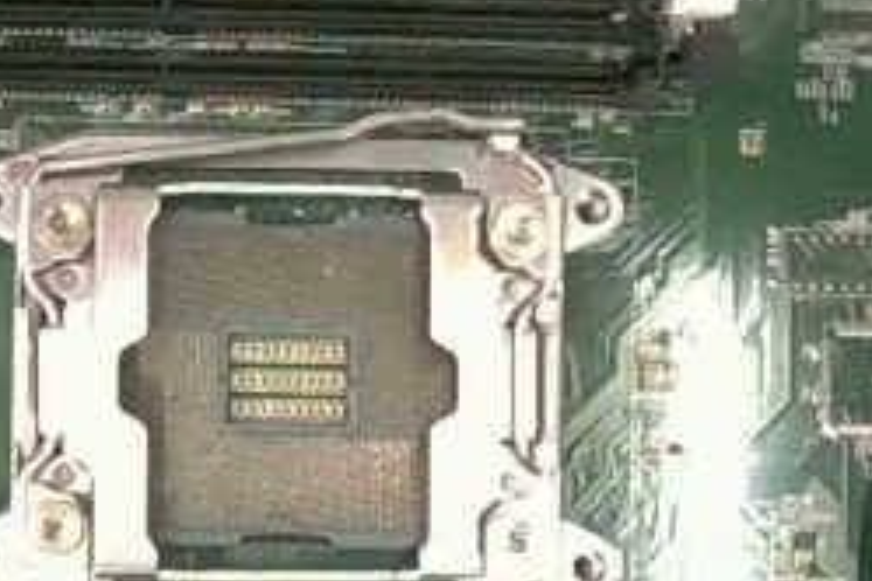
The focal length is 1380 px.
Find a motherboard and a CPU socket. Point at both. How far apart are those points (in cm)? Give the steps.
Motherboard: pixel (159, 369), depth ≈ 21.3 cm
CPU socket: pixel (288, 358), depth ≈ 21.4 cm
Offset in the image plane ≈ 2.0 cm
Depth offset = 21.4 - 21.3 = 0.1 cm
Total distance = √(offset in the image plane² + depth offset²) = √(2.0² + 0.1²) = 2.0 cm
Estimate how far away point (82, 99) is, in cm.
21.7
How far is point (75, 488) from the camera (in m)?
0.21
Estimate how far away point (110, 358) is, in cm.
20.8
